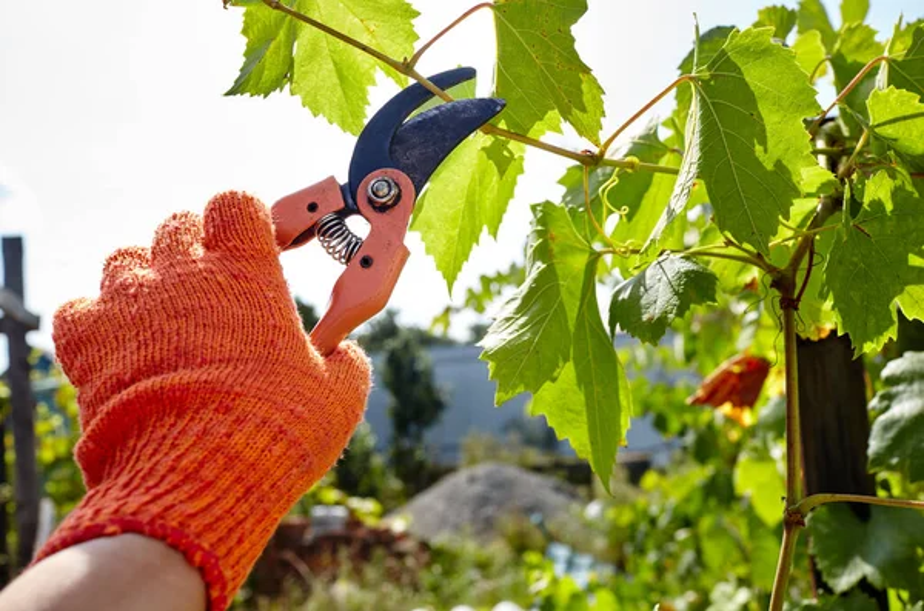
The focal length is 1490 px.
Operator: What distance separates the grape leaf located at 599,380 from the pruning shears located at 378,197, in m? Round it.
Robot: 0.14 m
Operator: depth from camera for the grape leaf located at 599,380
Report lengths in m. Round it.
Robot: 0.72 m
